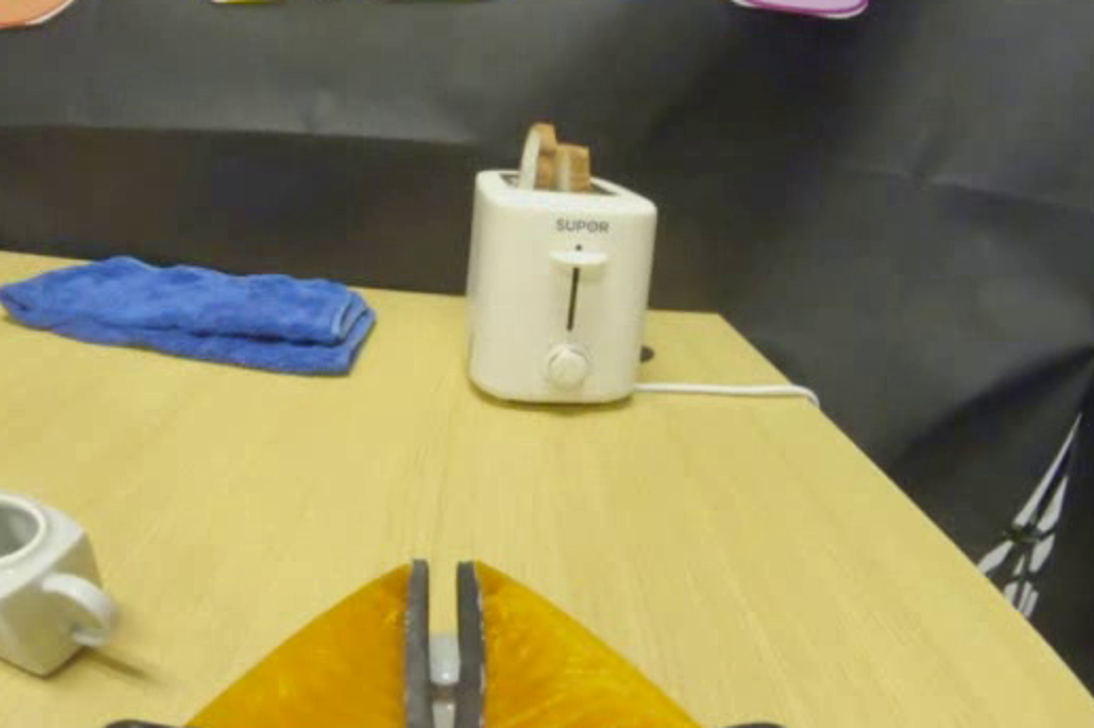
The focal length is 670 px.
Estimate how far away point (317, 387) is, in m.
0.492
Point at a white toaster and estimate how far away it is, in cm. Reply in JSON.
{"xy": [562, 283], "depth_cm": 45.4}
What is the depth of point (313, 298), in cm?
60.3
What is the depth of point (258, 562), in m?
0.282
